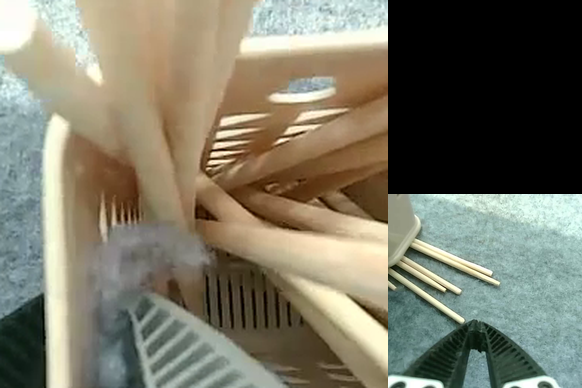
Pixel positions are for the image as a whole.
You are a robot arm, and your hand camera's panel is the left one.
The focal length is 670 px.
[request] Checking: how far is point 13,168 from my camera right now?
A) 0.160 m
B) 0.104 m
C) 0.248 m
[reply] C
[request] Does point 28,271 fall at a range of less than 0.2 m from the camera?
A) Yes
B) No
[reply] B
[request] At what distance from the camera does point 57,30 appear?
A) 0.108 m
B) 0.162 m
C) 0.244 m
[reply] C
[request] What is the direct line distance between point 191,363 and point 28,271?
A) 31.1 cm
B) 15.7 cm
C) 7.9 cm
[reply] B
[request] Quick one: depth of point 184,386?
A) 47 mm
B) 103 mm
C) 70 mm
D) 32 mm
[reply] B
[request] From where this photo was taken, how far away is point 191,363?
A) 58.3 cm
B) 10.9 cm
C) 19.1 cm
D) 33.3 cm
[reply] B
